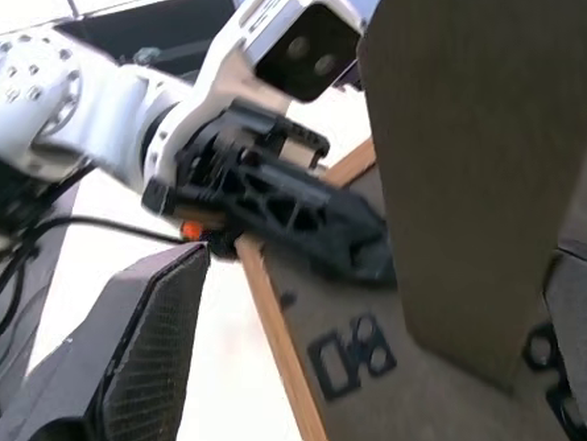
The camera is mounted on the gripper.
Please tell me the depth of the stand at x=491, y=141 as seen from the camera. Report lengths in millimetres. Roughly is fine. 89 millimeters
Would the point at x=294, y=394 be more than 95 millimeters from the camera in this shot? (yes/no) Yes
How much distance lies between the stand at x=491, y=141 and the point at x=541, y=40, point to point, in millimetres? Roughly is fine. 19 millimeters
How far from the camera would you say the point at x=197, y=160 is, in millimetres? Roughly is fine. 197 millimeters
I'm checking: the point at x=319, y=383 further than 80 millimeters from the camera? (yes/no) Yes
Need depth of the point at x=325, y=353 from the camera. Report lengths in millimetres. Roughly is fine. 178 millimeters
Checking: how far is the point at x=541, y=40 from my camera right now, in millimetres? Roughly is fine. 76 millimeters
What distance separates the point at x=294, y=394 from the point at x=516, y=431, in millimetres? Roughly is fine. 74 millimeters
